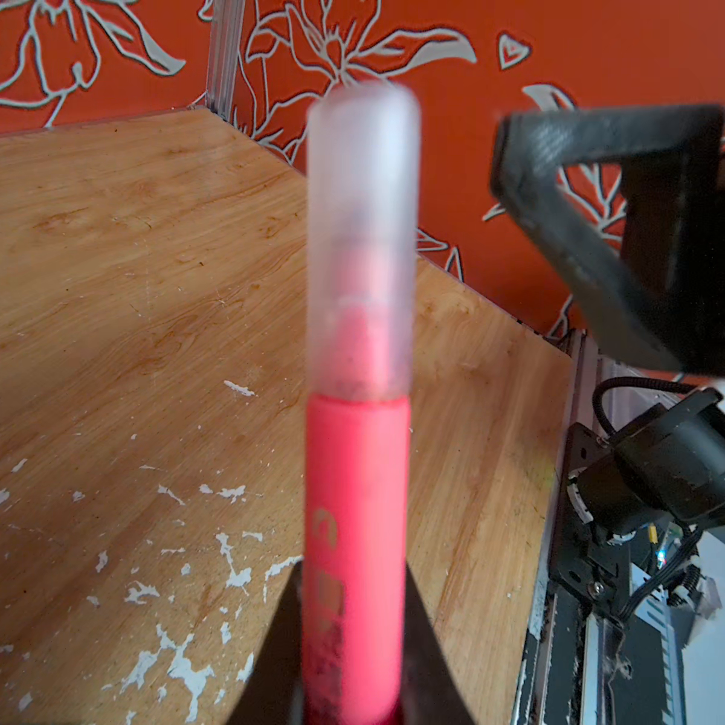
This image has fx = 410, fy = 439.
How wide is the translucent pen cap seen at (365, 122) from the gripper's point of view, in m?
Around 0.014 meters across.
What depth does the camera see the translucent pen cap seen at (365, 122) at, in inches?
Maybe 2.0 inches.
